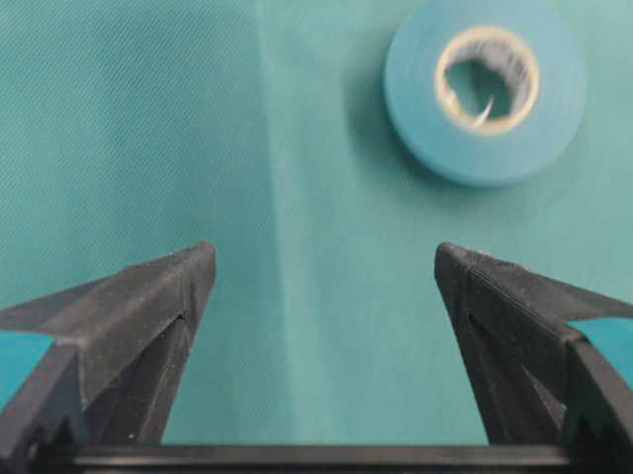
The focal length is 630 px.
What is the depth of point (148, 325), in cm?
12.4
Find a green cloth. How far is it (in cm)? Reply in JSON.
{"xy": [168, 125], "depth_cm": 22.8}
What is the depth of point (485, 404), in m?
0.130
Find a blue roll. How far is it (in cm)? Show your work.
Position in the image: (517, 37)
Opposite edges: (385, 93), (585, 93)
Apparent size = 585 − 385 = 200 px
Real size ≈ 7.2 cm
Distance from the camera = focal length × real size ÷ apparent size = 630 × 7.2 ÷ 200 = 22.7 cm
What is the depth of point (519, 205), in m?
0.233
